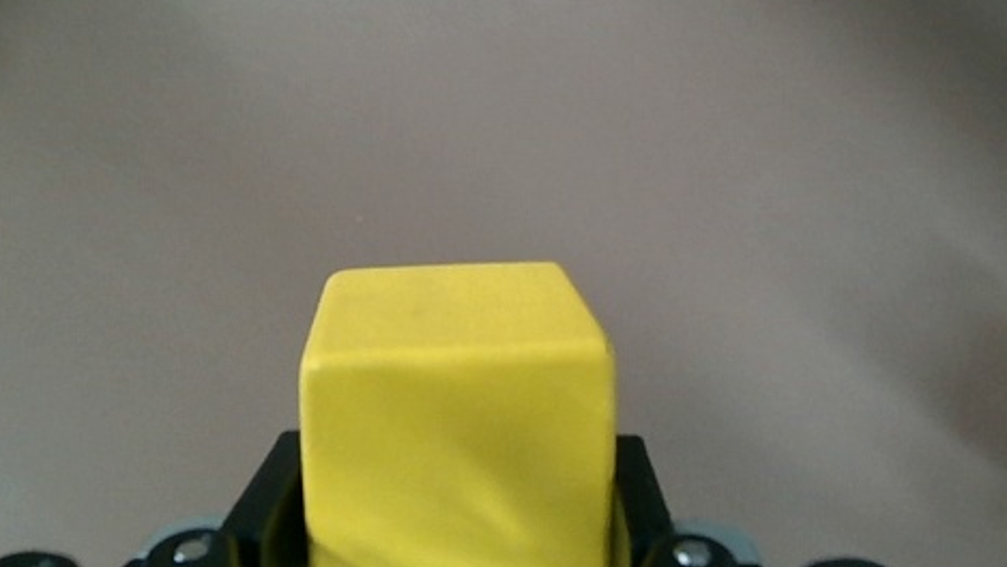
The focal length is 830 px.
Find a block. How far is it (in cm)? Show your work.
Position in the image: (454, 383)
Opposite edges: (302, 457), (613, 442)
Span in the image = sqrt((613 - 302)^2 + (457 - 442)^2) = 311 px
Physical span: about 5.0 cm
Depth = focal length * physical span / span in the image = 830 * 5.0 / 311 = 13.3 cm
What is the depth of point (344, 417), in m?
0.13
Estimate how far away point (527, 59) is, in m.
0.54
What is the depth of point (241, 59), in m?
0.54
